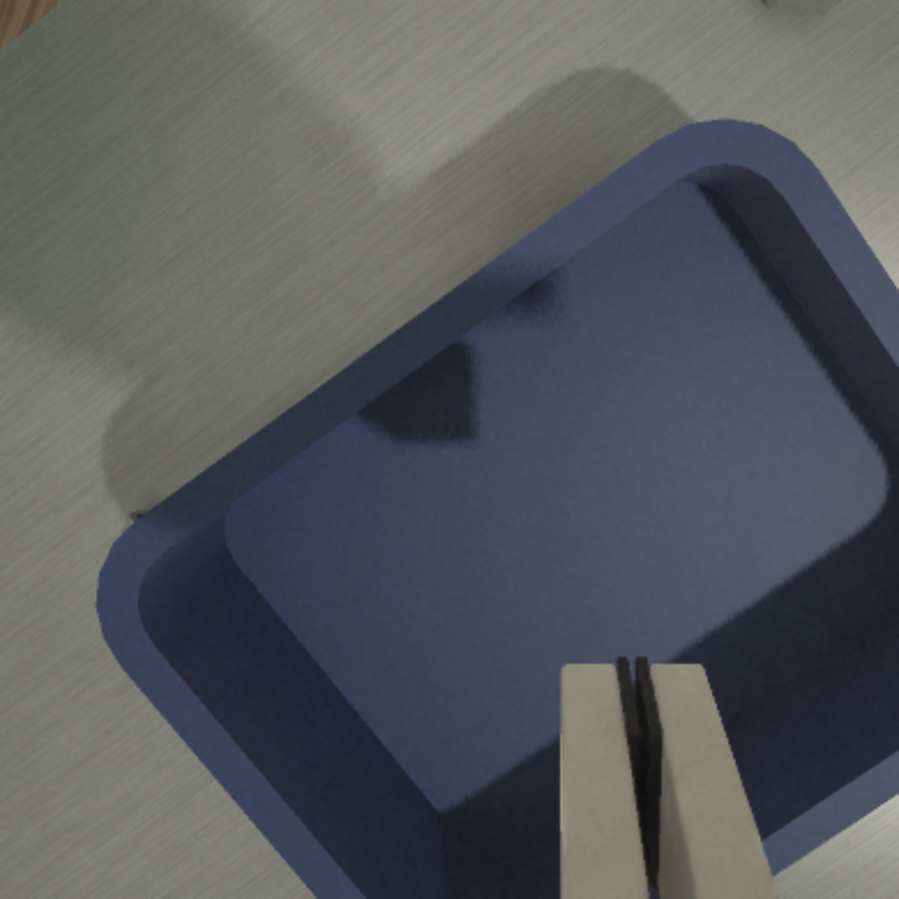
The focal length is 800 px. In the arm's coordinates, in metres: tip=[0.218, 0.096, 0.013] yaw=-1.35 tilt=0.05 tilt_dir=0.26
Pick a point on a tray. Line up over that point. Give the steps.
Tray: pixel (598, 522)
Where the gripper would land: (597, 525)
Gap right in the image ≈ 0.000 m
Gap up in the image ≈ 0.001 m
Image right, in the arm's axes = (cos(yaw), sin(yaw)) = (cos(-1.35), sin(-1.35)) = (0.219, -0.976)
Image up, in the arm's axes = (-sin(yaw), cos(yaw)) = (0.976, 0.219)
Move = gap right × image right + gap up × image up = 0.000 × (0.219, -0.976) + 0.001 × (0.976, 0.219) = (0.001, 0.000) m
Goal = tip + move = (0.218, 0.096) + (0.001, 0.000) = (0.219, 0.096) m
Distance to move = √(0.001² + 0.000²) = 0.001 m
Lined up to begin with (within 0.02 m)? 0.001 < 0.02, so yes
